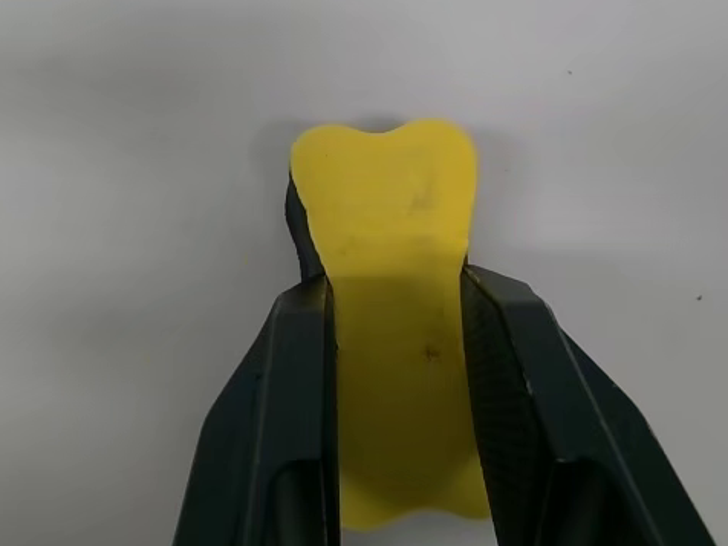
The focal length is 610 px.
The eraser at <390, 208> is at a depth of 9.6 cm.
Looking through the camera, the point at <447, 429> is about 9.2 cm away.
The distance of the point at <432, 98> from the eraser at <390, 208> is about 3.2 cm.
The distance from the camera to the point at <432, 98> is 11.6 cm.
In camera coordinates, the point at <447, 334> has a depth of 9.4 cm.
